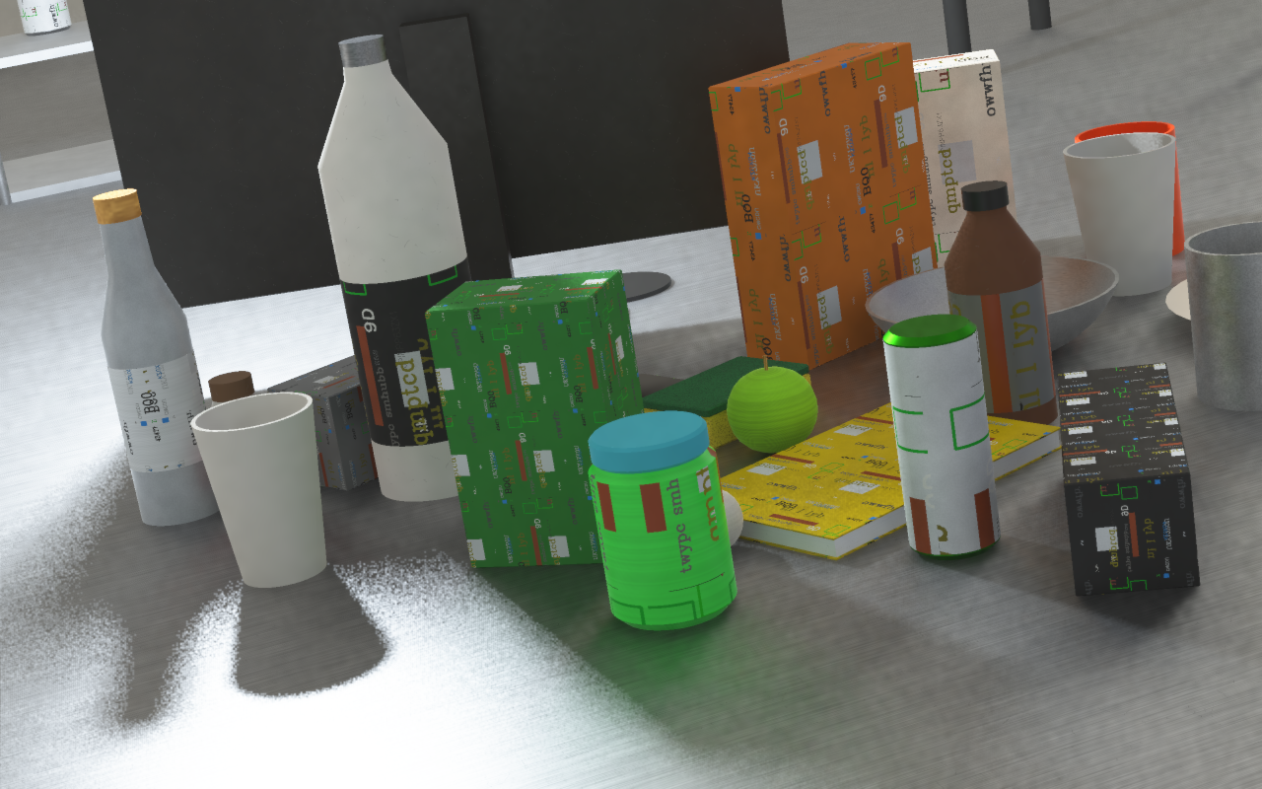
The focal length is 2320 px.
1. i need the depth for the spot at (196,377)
Around 1.62m.
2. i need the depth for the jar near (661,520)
Around 1.27m.
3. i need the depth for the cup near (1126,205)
Around 1.78m.
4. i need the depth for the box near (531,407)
Around 1.39m.
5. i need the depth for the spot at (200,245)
Around 1.92m.
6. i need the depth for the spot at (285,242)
Around 1.92m.
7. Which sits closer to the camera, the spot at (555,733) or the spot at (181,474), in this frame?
The spot at (555,733).
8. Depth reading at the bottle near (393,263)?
Around 1.54m.
